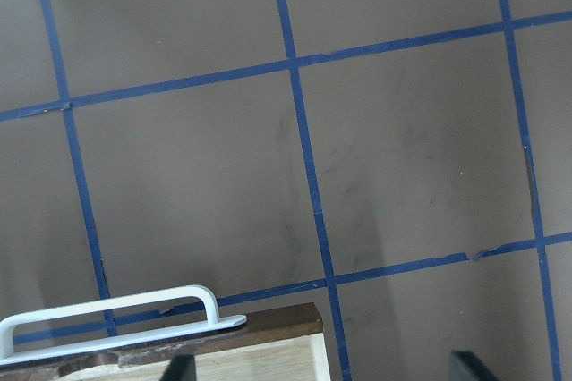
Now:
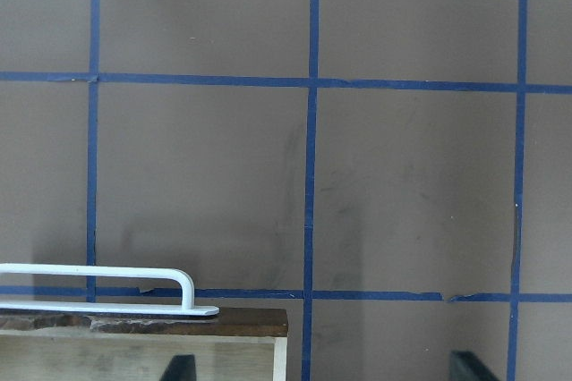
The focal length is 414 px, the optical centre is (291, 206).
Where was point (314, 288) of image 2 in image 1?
[336, 273]
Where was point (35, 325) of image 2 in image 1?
[60, 372]
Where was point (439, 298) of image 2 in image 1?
[465, 257]
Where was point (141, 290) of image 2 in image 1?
[161, 311]
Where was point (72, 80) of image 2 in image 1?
[45, 112]
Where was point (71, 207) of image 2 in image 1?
[71, 241]
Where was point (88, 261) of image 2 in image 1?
[101, 294]
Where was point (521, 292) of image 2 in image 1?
[546, 234]
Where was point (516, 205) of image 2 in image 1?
[524, 147]
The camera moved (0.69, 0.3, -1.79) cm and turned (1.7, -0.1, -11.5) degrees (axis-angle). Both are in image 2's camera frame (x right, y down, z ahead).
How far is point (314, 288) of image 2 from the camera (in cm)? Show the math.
Same point in image 1: (336, 273)
Lens distortion: small
Corrected for the turn = (336, 273) rotated by (-1.7, 0.1, 11.5) degrees = (321, 293)
Shift in x = 321 - 314 = 7 px, too small to triangulate
Depth: about 47.5 cm
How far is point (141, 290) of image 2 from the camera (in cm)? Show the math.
Same point in image 1: (161, 311)
Lens distortion: small
Corrected for the turn = (161, 311) rotated by (-1.7, 0.1, 11.5) degrees = (141, 296)
Shift in y = 296 - 290 = 6 px, too small to triangulate
Depth: about 47.0 cm
